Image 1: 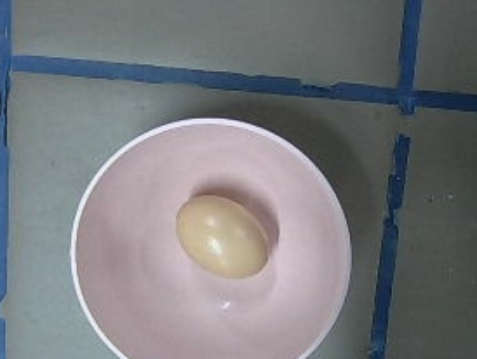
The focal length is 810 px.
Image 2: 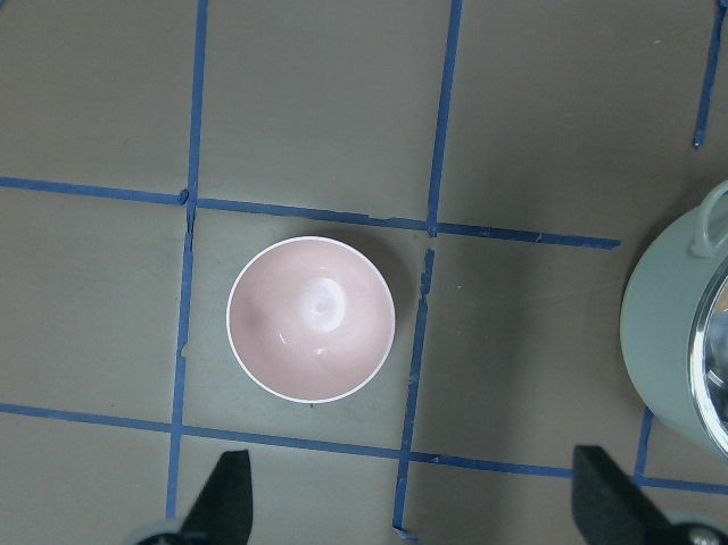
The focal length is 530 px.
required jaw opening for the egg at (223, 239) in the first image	5.7 centimetres.
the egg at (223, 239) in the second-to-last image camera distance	45.7 centimetres.
